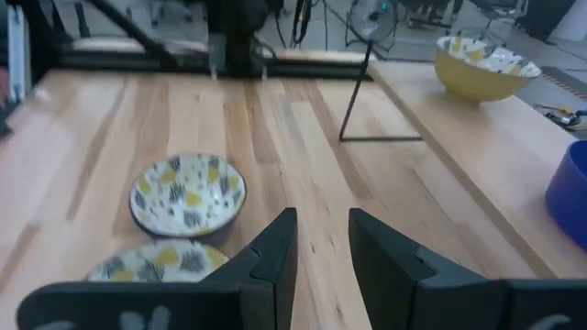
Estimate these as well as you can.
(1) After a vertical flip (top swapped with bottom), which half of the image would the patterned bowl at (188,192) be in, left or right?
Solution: left
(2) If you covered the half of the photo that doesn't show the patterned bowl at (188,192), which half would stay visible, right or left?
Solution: left
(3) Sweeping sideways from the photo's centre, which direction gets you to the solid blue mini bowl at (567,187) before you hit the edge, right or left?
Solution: right
